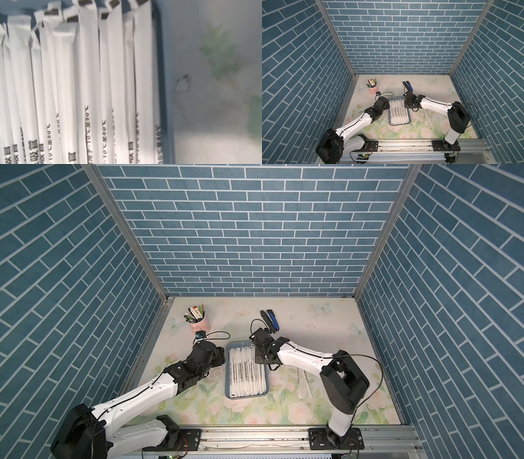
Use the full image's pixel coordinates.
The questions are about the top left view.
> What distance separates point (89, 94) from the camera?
Looks like 15.7 cm.
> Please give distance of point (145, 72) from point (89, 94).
Somewhere around 4.2 cm.
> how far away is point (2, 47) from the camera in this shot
Its depth is about 17.0 cm.
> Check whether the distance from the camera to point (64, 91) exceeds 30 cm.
No
